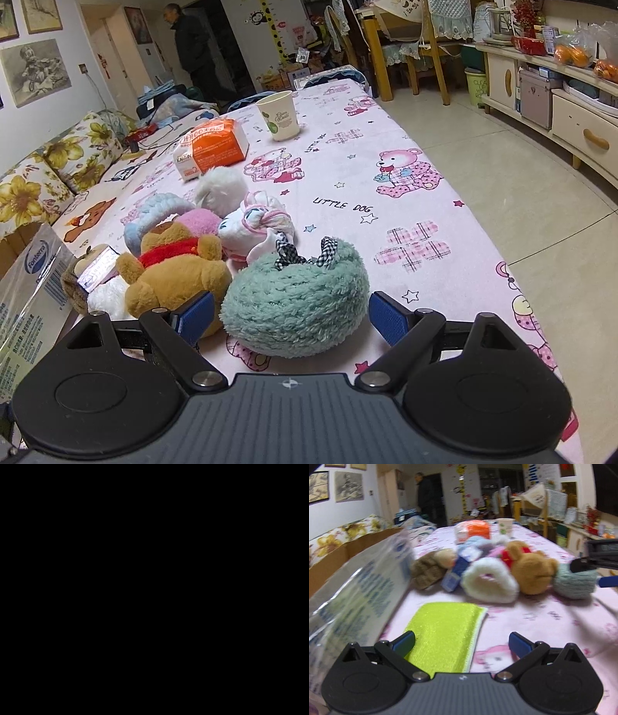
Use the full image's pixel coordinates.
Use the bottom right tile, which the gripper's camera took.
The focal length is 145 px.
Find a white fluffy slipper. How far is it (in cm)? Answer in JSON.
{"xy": [489, 581], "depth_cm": 17.6}
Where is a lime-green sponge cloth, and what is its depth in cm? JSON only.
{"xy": [444, 636], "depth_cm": 13.8}
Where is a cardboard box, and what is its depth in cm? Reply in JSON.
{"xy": [357, 580], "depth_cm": 12.1}
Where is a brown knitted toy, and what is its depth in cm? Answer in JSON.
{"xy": [428, 568], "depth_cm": 21.9}
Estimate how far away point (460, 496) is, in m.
3.171
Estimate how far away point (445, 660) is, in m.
0.117
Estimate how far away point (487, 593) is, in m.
0.185
